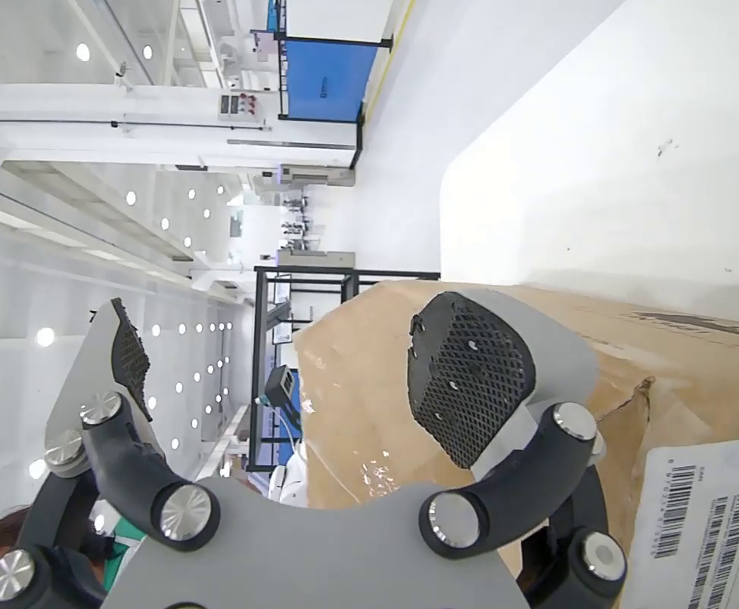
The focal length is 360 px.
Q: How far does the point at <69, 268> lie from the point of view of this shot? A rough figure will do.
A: 422 centimeters, roughly.
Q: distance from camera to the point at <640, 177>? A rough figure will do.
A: The camera is 27 centimeters from the point at <640, 177>.
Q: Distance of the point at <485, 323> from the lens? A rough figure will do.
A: Looks like 10 centimeters.
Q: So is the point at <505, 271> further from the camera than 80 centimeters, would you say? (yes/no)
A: no
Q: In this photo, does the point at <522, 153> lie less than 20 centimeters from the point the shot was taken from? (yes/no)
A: no
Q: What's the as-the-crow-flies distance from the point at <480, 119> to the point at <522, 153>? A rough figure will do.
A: Around 162 centimeters.
